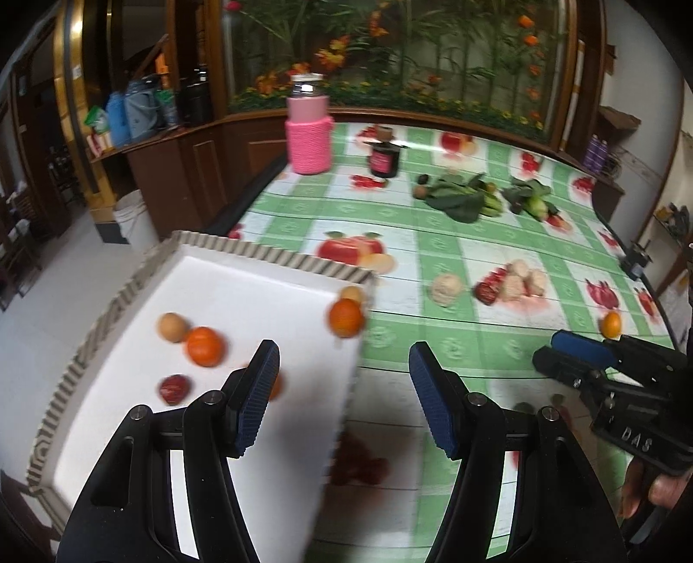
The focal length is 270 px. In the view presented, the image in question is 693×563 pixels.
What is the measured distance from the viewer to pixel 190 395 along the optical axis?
0.560 feet

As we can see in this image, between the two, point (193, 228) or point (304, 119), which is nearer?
point (304, 119)

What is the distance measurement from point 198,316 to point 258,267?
7.7 cm

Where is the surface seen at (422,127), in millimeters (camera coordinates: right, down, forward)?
(359, -715, 1037)

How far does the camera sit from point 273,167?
0.474 m

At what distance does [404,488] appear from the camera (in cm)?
14.0

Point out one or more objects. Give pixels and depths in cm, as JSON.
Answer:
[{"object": "tan fruit", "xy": [173, 326], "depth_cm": 18.9}, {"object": "counter", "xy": [476, 346], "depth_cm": 22.1}]

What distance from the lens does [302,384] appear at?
0.191 m

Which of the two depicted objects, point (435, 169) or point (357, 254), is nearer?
point (357, 254)

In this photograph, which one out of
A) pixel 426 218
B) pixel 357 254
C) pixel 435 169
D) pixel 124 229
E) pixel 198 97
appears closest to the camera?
pixel 357 254

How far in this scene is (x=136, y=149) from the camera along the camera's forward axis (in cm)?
98.1

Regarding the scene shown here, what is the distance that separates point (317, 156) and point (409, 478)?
0.469 meters

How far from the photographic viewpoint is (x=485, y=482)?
43 mm

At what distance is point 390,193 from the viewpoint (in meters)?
0.414

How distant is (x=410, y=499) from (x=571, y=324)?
26.8 cm

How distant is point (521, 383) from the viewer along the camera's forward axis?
0.623 feet

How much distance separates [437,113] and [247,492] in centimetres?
143.0

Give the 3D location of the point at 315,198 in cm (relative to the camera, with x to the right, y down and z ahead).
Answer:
(-4.3, -13.0, 39.6)
